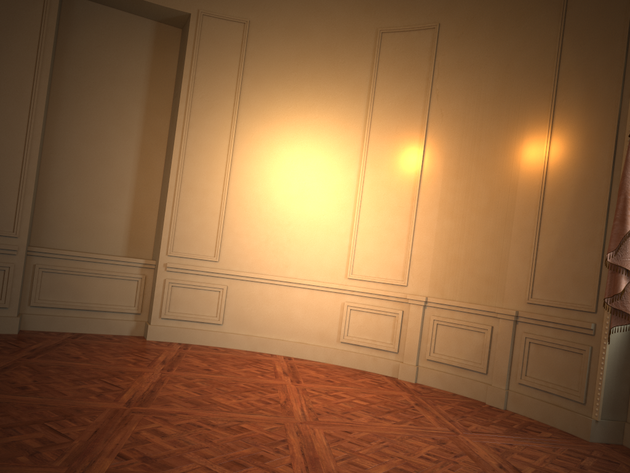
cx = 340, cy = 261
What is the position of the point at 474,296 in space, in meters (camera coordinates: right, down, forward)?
(1.30, 0.34, 5.28)

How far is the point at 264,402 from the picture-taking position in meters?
4.07

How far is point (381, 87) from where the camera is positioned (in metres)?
6.08

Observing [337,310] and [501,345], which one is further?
[337,310]

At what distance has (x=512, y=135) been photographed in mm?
5162

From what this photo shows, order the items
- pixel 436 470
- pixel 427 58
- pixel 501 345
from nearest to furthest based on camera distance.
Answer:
pixel 436 470 → pixel 501 345 → pixel 427 58

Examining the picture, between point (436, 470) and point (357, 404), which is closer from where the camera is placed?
point (436, 470)

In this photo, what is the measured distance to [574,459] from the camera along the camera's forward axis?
3.63 meters

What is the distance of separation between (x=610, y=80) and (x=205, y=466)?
4.12 meters

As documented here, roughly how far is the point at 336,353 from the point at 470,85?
3.16 metres

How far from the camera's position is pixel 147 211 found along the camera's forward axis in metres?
6.58

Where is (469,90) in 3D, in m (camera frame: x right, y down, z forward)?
(1.32, -1.73, 5.54)

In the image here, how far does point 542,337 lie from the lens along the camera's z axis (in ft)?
15.2

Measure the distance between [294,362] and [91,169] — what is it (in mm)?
3219

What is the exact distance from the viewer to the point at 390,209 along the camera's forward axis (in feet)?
19.5

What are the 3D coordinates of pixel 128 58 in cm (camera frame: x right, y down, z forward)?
(-248, -239, 641)

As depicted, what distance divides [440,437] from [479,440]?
282 millimetres

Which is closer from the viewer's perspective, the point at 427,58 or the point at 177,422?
the point at 177,422

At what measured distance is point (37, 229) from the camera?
606 cm

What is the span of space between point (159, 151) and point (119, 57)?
1145mm

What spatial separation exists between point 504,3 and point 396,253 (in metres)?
2.70

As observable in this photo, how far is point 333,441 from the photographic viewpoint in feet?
11.0

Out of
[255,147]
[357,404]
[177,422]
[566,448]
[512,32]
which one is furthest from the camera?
[255,147]
